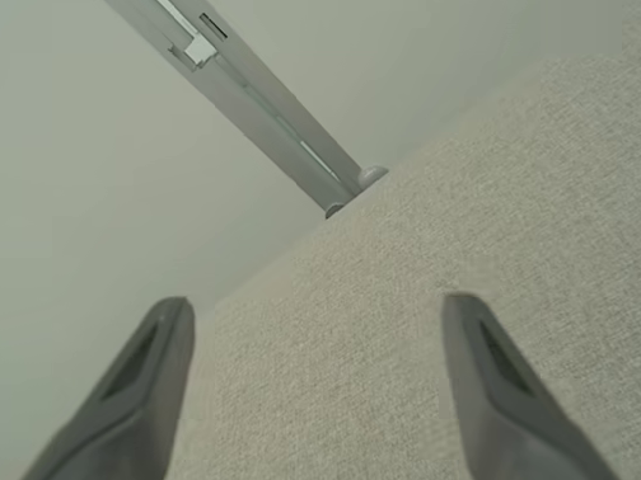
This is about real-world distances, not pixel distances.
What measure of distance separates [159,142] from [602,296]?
0.557m

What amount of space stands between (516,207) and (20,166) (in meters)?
0.595

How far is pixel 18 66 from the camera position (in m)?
0.640

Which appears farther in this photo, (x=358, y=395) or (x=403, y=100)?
(x=403, y=100)

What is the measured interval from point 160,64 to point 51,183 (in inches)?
7.79

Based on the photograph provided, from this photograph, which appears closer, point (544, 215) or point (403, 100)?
point (544, 215)

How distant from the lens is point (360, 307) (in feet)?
1.079

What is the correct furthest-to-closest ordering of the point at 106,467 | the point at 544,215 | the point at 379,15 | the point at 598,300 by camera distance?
the point at 379,15, the point at 544,215, the point at 598,300, the point at 106,467

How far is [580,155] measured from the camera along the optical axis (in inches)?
11.60

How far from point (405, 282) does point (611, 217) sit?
0.101 meters

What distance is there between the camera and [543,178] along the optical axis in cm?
30.1

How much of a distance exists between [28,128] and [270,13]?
0.293m

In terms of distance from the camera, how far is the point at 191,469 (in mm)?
337

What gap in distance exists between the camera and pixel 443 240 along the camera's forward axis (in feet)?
1.053

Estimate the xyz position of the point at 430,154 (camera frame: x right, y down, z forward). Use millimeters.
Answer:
(70, -55, 405)

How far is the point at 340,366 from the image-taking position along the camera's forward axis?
307 millimetres

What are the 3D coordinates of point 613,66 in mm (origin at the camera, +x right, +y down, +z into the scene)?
(150, -89, 327)

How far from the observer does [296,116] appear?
0.692 meters

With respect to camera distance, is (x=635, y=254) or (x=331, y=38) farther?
(x=331, y=38)

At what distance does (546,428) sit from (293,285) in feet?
1.055

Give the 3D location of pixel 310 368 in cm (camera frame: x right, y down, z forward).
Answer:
(-0.5, 6.7, 32.2)

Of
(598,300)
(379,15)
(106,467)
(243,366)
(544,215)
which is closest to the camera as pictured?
(106,467)

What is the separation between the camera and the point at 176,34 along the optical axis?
2.073 ft
